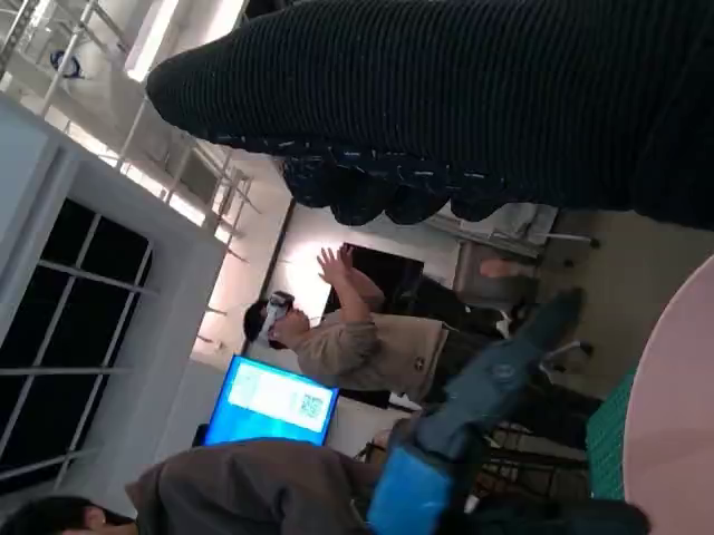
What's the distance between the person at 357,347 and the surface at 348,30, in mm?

1201 mm

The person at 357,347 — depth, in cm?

124.4 cm

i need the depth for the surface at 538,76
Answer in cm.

6.3 cm

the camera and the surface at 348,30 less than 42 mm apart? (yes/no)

no

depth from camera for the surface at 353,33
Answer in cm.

7.2 cm

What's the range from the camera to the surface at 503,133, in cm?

6.8 cm

